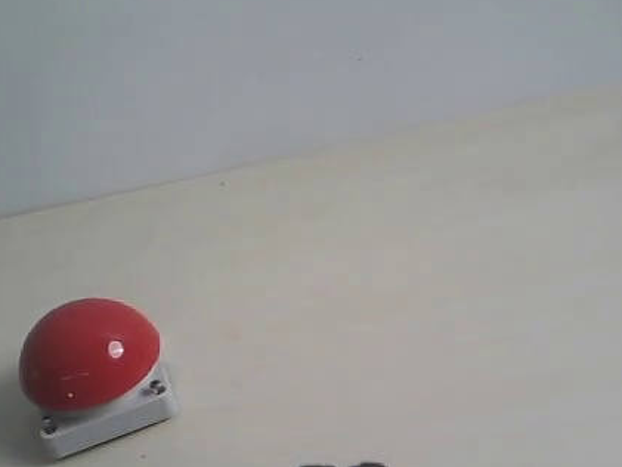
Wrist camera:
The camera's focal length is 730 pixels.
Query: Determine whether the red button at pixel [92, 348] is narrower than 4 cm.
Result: No.
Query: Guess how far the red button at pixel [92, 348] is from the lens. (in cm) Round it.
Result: 45 cm.
